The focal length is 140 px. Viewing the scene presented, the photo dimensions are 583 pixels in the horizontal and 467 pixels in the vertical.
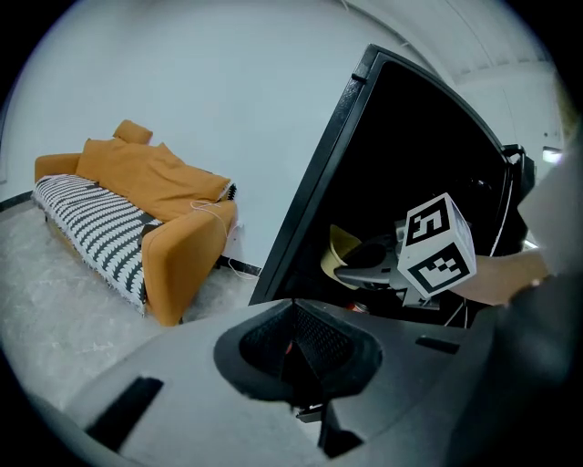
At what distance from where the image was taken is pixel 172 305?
0.340m

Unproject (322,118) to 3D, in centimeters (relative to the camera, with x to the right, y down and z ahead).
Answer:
(18.9, -66.9, 65.6)

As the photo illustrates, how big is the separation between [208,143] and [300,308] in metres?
0.996

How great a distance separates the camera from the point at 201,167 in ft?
2.426

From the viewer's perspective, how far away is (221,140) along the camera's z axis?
688mm

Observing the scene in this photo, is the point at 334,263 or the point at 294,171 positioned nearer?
the point at 334,263

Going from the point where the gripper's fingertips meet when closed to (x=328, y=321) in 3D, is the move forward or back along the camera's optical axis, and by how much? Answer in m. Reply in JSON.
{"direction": "back", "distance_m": 0.039}

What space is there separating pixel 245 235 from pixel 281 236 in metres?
0.784

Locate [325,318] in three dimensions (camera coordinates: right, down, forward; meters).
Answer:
(0.021, 0.052, 0.074)

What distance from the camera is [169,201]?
0.538 m

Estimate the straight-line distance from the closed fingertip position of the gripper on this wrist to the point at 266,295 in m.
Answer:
0.124

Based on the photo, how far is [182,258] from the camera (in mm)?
346

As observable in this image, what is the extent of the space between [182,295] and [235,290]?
0.497 m

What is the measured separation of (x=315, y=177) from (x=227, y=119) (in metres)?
0.879

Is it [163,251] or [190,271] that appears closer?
[163,251]

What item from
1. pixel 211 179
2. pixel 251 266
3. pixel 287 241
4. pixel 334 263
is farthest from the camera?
pixel 251 266

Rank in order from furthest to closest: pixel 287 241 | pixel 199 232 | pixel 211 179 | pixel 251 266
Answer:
pixel 251 266 > pixel 211 179 > pixel 199 232 > pixel 287 241

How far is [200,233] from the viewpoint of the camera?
0.430 m

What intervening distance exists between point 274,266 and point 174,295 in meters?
0.406

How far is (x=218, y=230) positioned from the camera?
604 mm

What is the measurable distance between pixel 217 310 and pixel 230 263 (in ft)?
1.294

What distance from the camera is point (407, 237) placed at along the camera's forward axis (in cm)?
13.3

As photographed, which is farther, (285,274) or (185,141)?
(185,141)

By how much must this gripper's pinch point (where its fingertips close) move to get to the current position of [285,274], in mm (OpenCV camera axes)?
(-16, 9, 89)

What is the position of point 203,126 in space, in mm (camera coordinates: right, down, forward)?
(-544, -664, 646)

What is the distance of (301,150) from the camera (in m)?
0.717

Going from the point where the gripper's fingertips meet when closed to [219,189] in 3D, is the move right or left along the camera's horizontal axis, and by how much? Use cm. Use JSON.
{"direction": "left", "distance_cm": 39.3}
